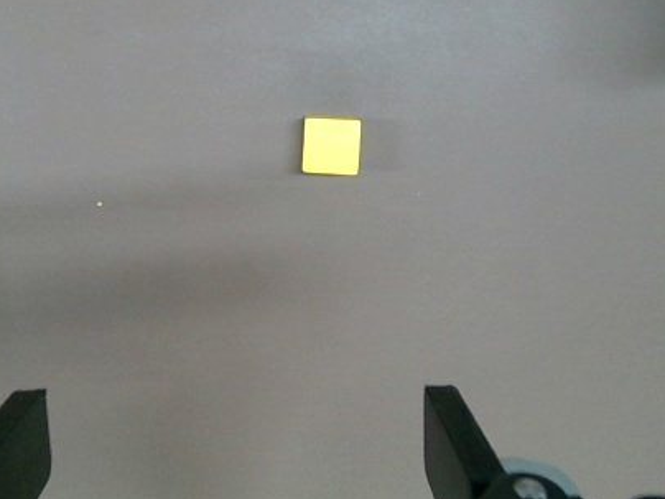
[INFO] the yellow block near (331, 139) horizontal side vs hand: right
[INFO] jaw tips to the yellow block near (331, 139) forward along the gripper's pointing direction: 40.7 cm
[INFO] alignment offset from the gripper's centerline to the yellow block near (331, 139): 6.1 cm right and 3.8 cm up
